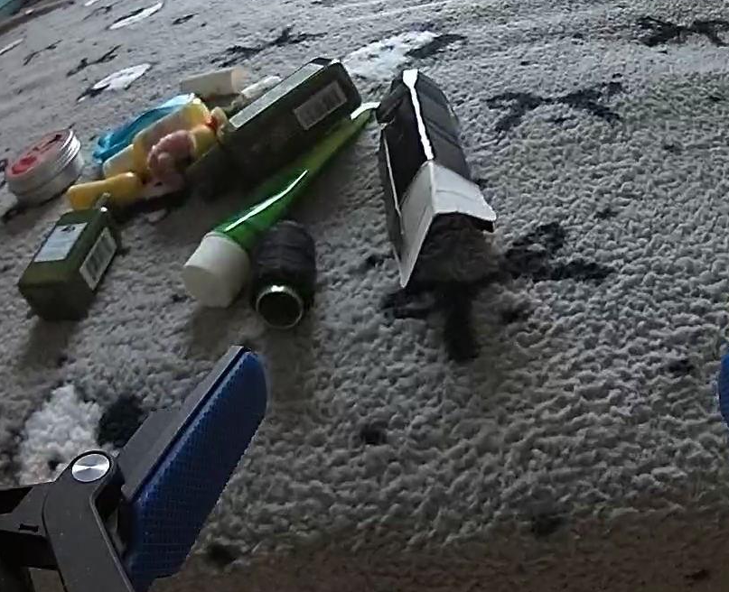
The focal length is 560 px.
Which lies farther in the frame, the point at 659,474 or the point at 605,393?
the point at 605,393

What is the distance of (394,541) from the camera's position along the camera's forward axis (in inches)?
6.70

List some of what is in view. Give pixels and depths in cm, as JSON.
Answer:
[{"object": "carton", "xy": [432, 164], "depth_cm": 21.2}]

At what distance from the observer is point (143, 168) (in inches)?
12.97

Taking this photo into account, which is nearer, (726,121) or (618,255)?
(618,255)

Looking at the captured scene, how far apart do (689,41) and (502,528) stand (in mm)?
357

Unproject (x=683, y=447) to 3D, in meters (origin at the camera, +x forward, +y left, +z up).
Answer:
(0.152, -0.097, -0.052)

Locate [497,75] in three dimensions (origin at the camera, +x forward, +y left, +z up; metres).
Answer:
(0.328, -0.083, 0.141)

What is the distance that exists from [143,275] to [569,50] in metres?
0.310

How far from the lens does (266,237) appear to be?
0.765ft

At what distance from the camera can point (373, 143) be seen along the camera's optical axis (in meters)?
0.307

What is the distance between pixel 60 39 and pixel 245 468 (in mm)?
833

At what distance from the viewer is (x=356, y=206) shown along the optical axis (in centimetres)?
27.1

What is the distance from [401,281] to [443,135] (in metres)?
0.069

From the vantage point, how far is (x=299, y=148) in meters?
0.298

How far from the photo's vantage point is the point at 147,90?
45.9cm

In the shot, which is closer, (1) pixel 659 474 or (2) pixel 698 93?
(1) pixel 659 474

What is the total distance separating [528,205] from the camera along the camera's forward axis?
0.782 ft
